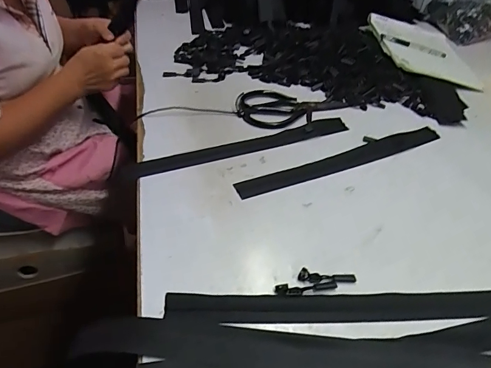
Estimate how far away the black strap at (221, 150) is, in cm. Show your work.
Edge pixels: (116, 176), (344, 122)
Actual span ~ 34.4 cm
Span in the image = sqrt((344 - 116)**2 + (176 - 122)**2) = 234 px
Focal length ~ 390 px
Depth = focal length * actual span / span in the image = 390 * 34.4 / 234 = 57.3 cm
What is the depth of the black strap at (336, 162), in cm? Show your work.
Edge pixels: (237, 194), (435, 131)
Actual span ~ 30.2 cm
Span in the image = sqrt((435 - 237)**2 + (194 - 131)**2) = 208 px
Depth = focal length * actual span / span in the image = 390 * 30.2 / 208 = 56.6 cm
